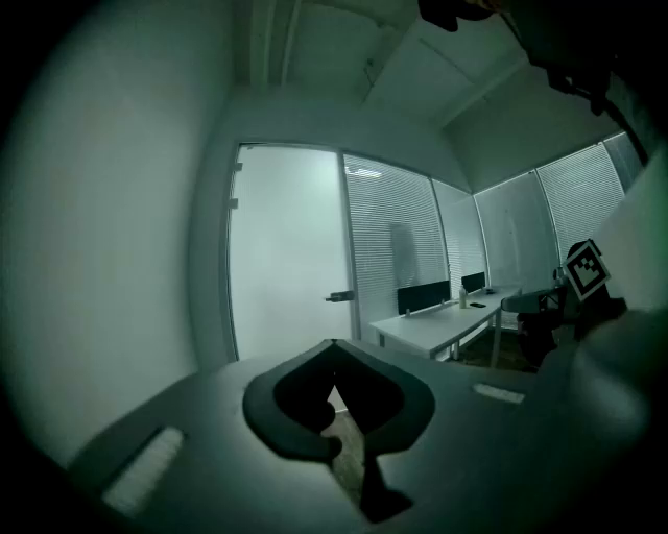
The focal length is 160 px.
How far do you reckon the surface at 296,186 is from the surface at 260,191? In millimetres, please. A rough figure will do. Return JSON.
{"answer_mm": 279}

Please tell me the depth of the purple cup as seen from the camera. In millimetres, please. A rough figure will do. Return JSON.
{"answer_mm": null}

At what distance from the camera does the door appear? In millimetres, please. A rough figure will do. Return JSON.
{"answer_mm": 1069}

